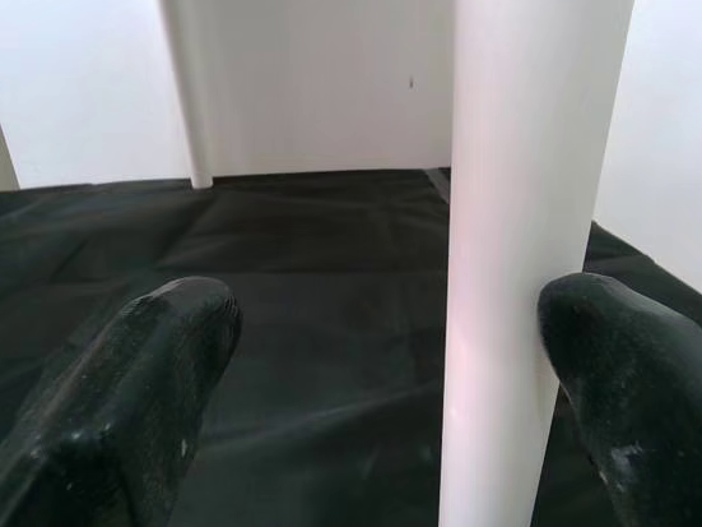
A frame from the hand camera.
the point at column 613, row 410 z-depth ... 7.4cm.
the point at column 136, row 406 distance from viewpoint ... 6.2cm.
front-most of the point at column 484, row 259, the point at column 168, row 457 ... The point at column 168, row 457.
Euclidean distance the point at column 484, row 259 to the point at column 168, row 457 ... 6.4cm.
